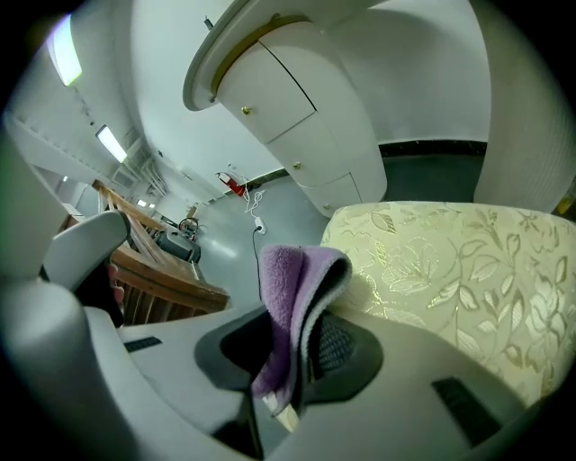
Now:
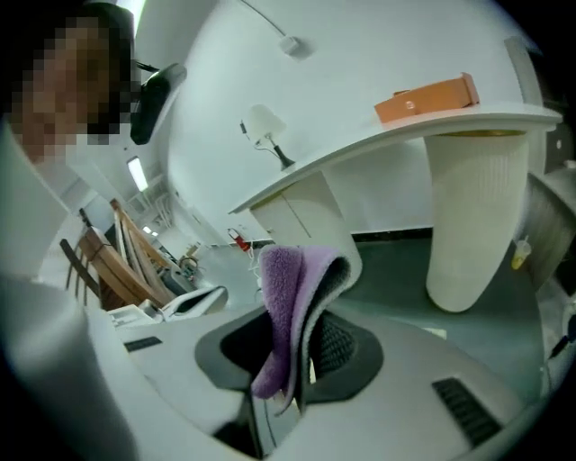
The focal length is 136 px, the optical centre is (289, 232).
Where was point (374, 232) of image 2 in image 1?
[399, 144]
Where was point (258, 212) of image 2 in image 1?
[226, 83]
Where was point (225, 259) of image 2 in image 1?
[225, 213]
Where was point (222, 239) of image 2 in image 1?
[218, 191]
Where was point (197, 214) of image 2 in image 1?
[186, 170]
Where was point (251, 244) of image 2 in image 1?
[246, 186]
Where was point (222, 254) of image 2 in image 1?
[221, 207]
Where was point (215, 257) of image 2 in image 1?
[214, 211]
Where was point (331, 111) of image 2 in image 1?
out of view
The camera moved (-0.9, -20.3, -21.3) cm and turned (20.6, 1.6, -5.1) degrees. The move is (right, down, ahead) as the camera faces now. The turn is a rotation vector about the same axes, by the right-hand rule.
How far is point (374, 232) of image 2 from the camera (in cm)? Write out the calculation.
Match in image 1: (399, 144)
Lens distortion: too large to triangulate
Depth by eye ~ 88.6 cm
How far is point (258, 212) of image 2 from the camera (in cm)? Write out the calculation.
Match in image 1: (226, 83)
Lens distortion: too large to triangulate
Depth by eye ~ 54.9 cm
